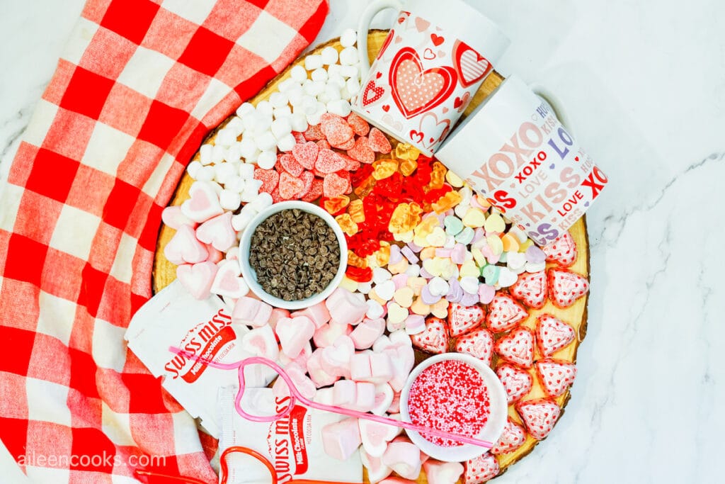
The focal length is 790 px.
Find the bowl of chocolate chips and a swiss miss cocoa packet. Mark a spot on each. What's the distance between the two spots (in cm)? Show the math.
Bowl of chocolate chips: pixel (293, 254), depth ≈ 57.1 cm
Swiss miss cocoa packet: pixel (195, 339), depth ≈ 58.6 cm
Difference across the image ≈ 9.7 cm
Depth difference = 58.6 - 57.1 = 1.5 cm
Straight-line distance = √(difference across the image² + depth difference²) = √(9.7² + 1.5²) = 9.8 cm
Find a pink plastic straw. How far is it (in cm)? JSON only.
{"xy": [314, 404], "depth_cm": 55.9}
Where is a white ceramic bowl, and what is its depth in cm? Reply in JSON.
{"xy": [252, 274], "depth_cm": 57.7}
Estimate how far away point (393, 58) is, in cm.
52.2
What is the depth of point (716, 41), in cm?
64.4
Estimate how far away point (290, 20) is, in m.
0.607
